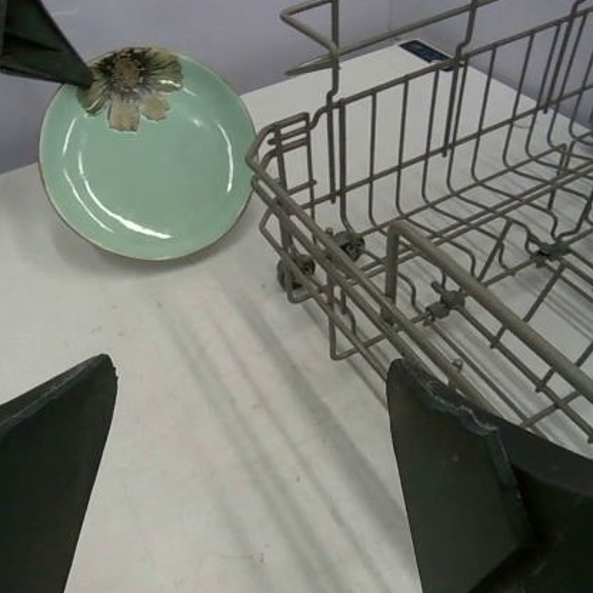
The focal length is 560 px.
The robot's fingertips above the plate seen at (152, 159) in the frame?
No.

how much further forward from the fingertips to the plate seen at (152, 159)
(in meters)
~0.370 meters.

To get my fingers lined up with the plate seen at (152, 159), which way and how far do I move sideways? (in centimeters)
11.3 centimeters to the left.

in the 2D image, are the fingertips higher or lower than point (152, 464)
Higher.

